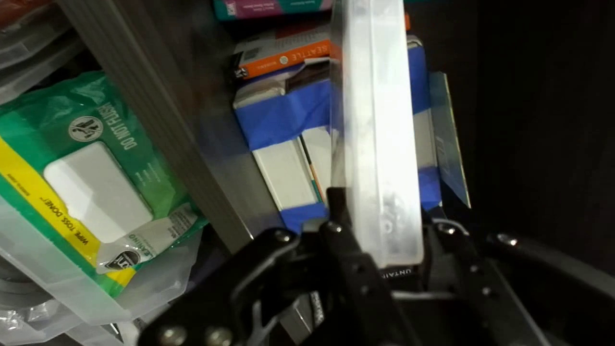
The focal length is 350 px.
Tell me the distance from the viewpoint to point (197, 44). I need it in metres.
Roughly 0.288m.
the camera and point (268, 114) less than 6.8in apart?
no
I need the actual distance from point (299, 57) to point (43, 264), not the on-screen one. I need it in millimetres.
Looks like 331mm.
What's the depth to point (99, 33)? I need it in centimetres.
About 18.6cm.
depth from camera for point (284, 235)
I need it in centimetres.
Depth: 11.8cm.
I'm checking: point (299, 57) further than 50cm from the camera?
no
